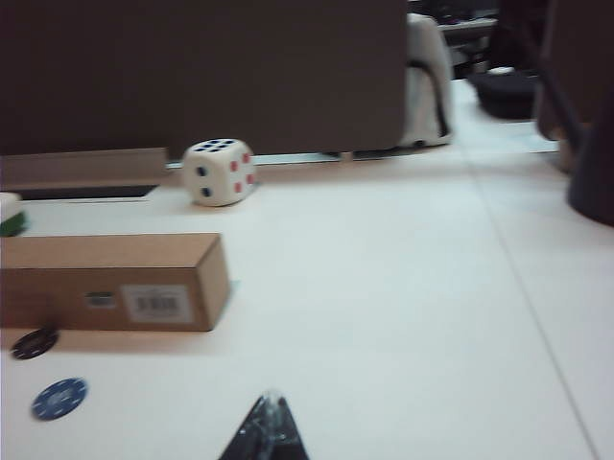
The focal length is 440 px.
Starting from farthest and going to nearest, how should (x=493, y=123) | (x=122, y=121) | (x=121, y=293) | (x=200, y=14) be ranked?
(x=493, y=123), (x=122, y=121), (x=200, y=14), (x=121, y=293)

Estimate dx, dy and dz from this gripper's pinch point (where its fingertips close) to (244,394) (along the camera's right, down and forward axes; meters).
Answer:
(-0.041, 0.085, 0.226)

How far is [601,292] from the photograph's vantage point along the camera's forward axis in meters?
0.386

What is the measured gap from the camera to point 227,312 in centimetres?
41.2

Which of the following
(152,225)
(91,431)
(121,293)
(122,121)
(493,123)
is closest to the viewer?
(91,431)

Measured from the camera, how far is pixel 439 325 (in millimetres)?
369

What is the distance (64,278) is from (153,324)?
0.087 metres

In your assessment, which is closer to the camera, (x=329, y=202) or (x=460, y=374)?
(x=460, y=374)

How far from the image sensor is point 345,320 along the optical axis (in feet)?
1.265

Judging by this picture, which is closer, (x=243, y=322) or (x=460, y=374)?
(x=460, y=374)

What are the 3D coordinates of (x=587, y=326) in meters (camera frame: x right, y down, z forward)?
(0.220, 0.078, 0.351)

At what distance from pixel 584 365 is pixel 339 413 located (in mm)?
181

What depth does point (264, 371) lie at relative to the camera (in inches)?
13.37

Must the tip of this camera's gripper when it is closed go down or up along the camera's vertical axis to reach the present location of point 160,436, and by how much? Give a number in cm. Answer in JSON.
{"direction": "down", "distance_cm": 10.3}

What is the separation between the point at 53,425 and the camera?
31.3 centimetres

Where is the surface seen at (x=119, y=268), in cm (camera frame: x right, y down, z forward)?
(-16.5, 3.4, 37.4)

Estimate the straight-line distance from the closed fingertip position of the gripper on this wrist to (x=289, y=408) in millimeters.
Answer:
228

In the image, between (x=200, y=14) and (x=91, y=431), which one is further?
(x=200, y=14)

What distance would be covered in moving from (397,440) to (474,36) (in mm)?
3160

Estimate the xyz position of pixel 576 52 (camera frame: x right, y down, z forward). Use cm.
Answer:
(37.1, -24.9, 61.5)

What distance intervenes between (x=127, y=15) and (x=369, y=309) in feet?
2.035

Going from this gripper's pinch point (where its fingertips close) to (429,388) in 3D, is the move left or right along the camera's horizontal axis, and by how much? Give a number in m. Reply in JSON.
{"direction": "right", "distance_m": 0.092}

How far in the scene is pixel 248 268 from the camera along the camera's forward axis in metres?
0.479

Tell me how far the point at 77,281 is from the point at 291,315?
7.52 inches

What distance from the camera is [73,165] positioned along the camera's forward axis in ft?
2.654

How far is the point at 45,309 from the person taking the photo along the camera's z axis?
406mm

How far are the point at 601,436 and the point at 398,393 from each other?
12.3 cm
